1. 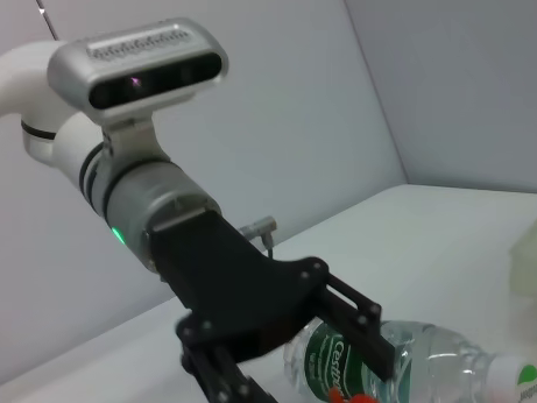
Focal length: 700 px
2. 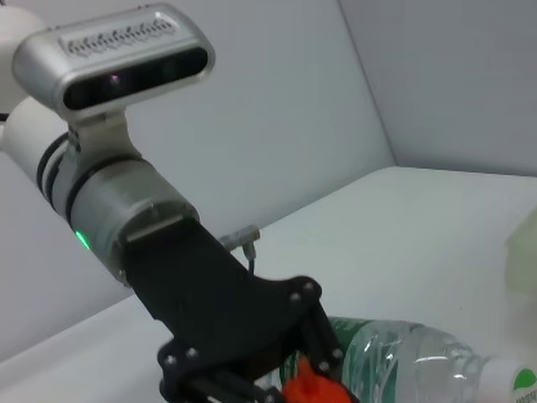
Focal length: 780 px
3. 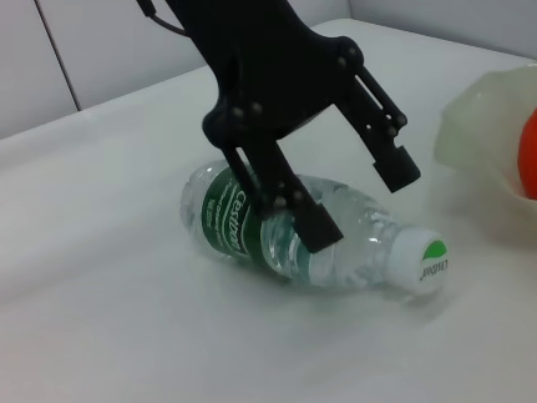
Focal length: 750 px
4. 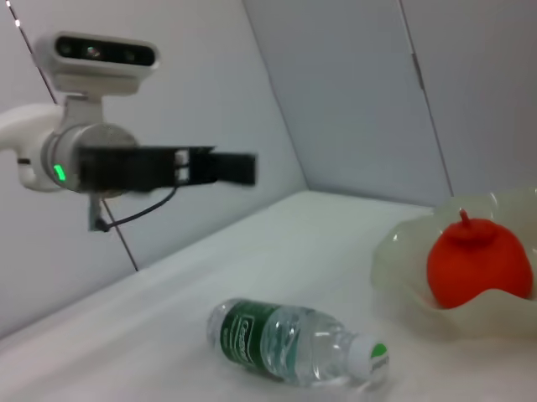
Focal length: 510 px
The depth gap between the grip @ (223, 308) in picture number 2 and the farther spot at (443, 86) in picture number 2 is 46.4cm.
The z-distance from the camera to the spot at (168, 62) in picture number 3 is 91.1cm.
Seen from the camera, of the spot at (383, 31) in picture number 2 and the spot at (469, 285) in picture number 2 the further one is the spot at (383, 31) in picture number 2.
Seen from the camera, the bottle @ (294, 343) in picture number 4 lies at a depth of 40.4cm.
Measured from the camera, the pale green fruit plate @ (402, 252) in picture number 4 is 50.5cm away.
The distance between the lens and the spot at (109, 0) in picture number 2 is 86.1cm.
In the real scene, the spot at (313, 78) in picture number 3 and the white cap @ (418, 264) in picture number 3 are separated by 10.8cm, point to point.
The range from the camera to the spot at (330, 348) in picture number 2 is 36.7cm.
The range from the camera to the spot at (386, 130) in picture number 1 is 99.8cm.
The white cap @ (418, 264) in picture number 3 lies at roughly 36.9cm from the camera.
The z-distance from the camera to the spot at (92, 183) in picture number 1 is 43.6cm.
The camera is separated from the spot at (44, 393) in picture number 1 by 75.3cm.
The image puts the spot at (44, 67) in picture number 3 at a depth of 85.1cm.
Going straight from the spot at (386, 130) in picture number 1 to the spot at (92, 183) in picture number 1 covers 63.1cm.
